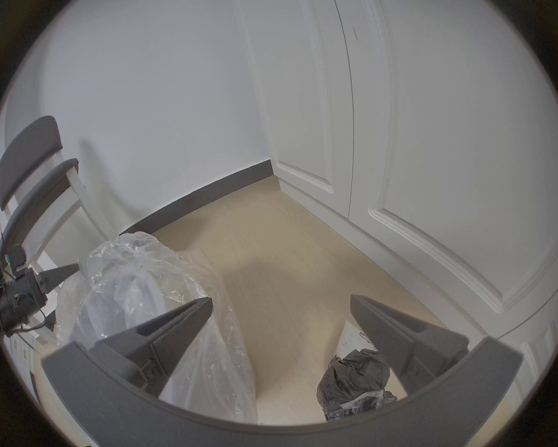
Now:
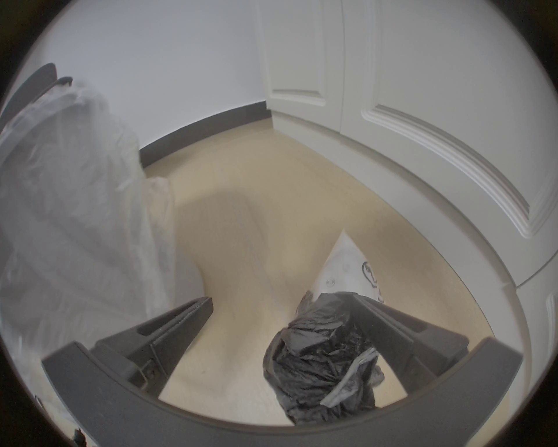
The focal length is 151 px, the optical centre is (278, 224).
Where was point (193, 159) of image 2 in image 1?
[210, 229]
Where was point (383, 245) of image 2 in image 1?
hidden
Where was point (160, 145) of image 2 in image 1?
[174, 208]
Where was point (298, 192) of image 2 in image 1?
[316, 275]
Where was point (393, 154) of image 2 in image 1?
[394, 248]
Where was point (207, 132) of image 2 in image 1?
[218, 194]
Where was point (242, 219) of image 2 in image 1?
[273, 305]
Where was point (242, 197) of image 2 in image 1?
[268, 281]
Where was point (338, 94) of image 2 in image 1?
[346, 188]
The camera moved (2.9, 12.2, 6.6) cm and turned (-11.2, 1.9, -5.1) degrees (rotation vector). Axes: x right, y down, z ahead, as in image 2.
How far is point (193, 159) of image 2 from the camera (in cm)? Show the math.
Match in image 1: (210, 229)
Lens distortion: too large to triangulate
Depth by eye ≈ 48.8 cm
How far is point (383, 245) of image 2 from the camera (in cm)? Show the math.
Match in image 1: hidden, so can't triangulate
Depth by eye ≈ 20.0 cm
